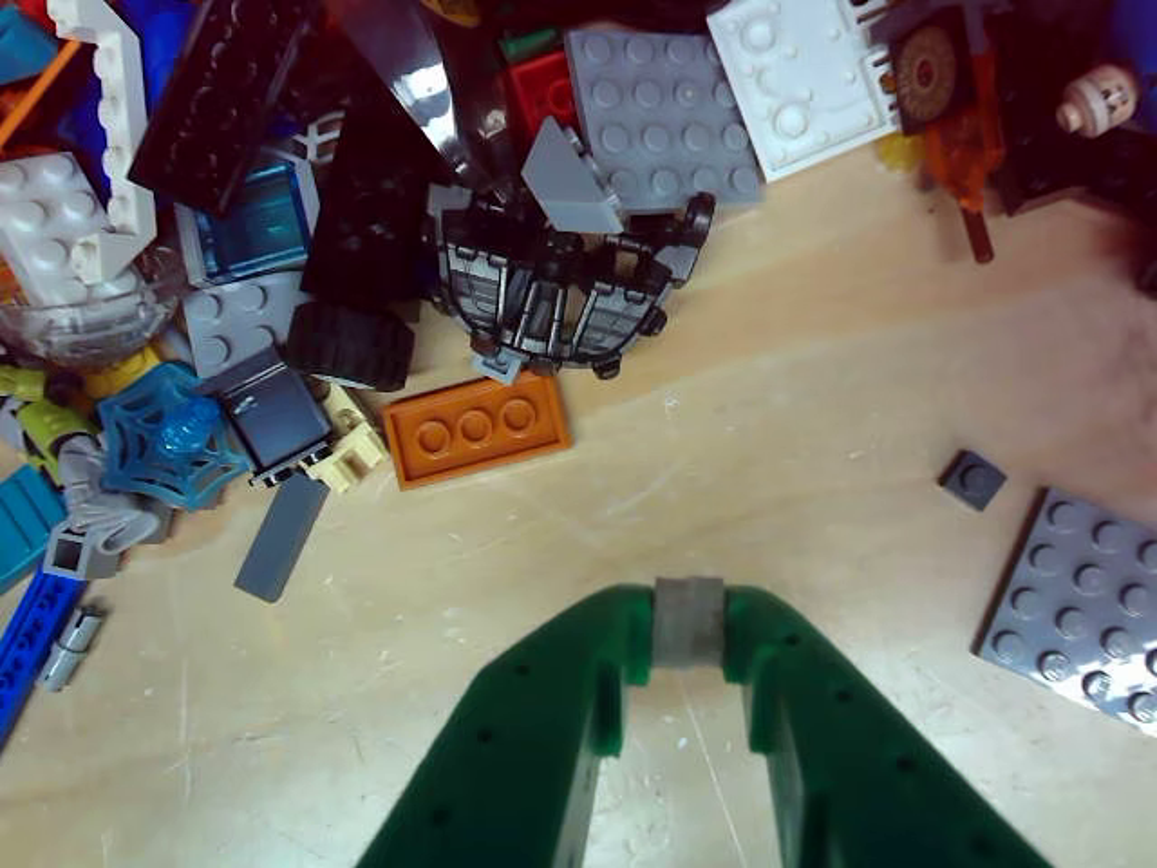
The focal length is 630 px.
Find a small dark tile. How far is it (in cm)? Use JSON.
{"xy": [971, 478], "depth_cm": 13.9}
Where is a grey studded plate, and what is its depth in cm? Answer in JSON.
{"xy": [1085, 606], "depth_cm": 13.5}
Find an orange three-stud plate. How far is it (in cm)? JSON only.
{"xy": [474, 429], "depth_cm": 14.5}
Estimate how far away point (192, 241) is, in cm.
13.2
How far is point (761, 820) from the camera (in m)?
0.141
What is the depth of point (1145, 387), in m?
0.140
